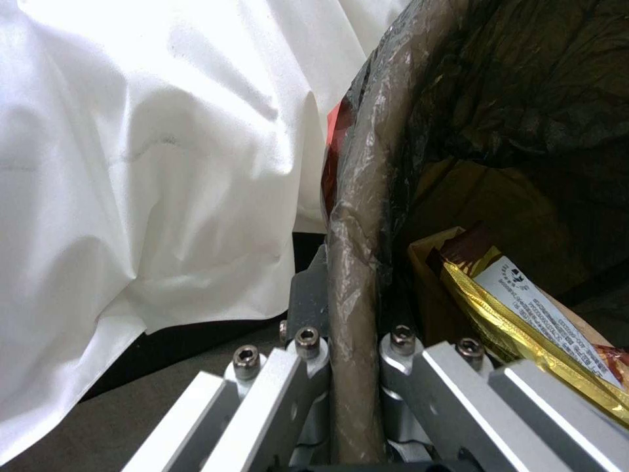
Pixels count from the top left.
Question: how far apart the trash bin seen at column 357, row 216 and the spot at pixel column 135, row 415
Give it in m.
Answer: 0.359

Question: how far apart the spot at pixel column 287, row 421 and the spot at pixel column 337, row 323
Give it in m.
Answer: 0.026

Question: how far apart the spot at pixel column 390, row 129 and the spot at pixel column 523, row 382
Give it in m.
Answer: 0.066

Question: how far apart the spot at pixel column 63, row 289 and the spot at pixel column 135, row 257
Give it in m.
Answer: 0.039

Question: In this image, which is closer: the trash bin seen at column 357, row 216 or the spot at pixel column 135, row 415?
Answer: trash bin seen at column 357, row 216

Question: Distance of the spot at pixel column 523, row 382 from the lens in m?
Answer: 0.079

